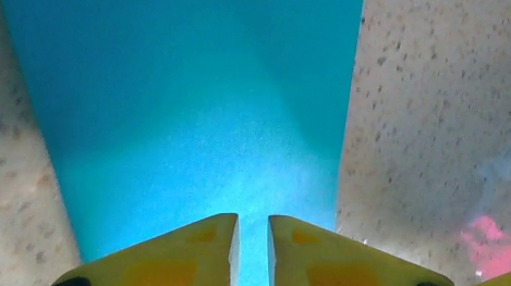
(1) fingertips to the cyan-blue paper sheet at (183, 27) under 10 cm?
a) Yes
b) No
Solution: a)
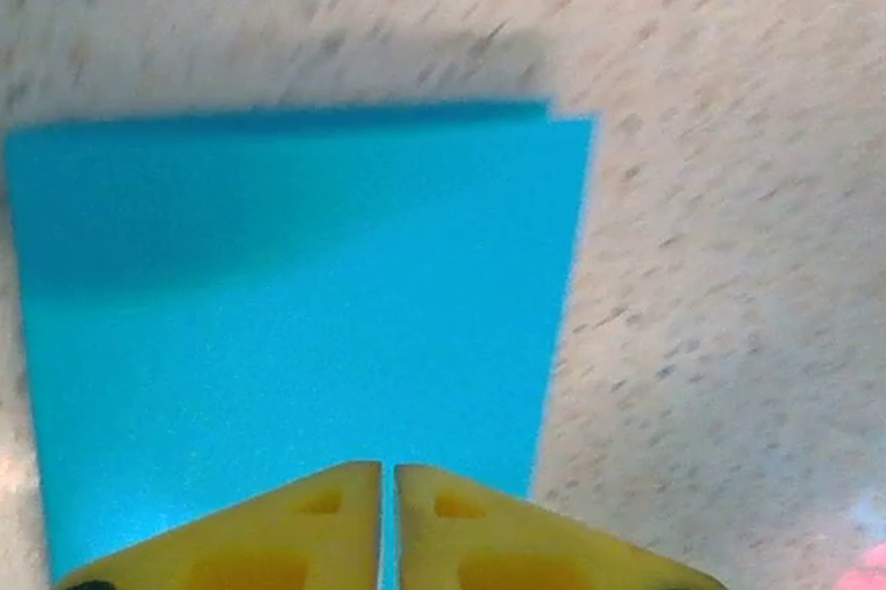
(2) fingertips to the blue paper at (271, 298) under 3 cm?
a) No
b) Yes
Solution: a)
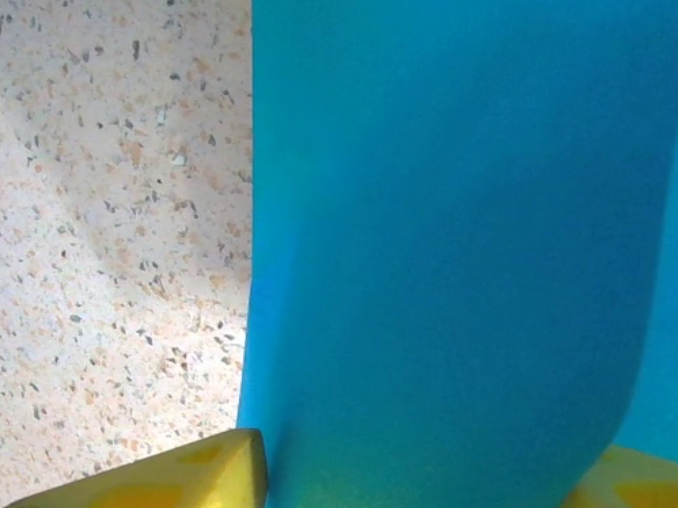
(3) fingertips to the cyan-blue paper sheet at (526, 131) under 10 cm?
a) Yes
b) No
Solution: a)
